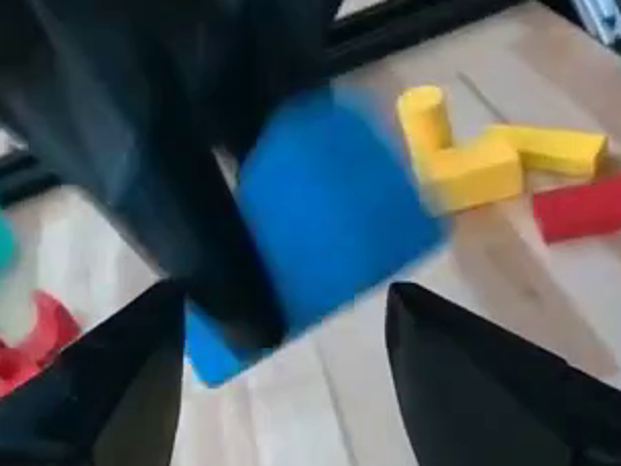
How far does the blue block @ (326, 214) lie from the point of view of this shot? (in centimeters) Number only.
9.8
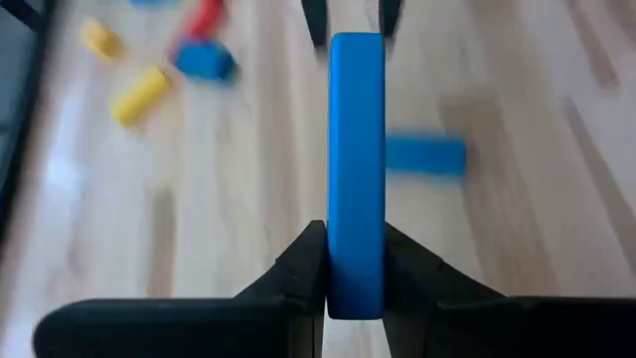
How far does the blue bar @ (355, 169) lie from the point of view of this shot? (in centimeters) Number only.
8.4
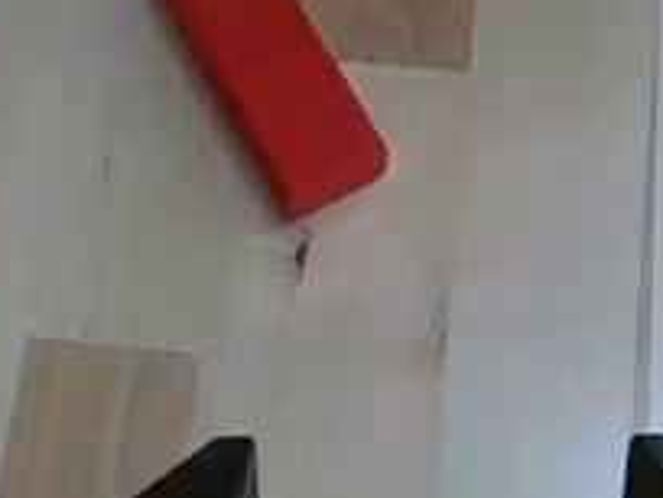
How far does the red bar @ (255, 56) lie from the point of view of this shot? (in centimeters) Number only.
23.2
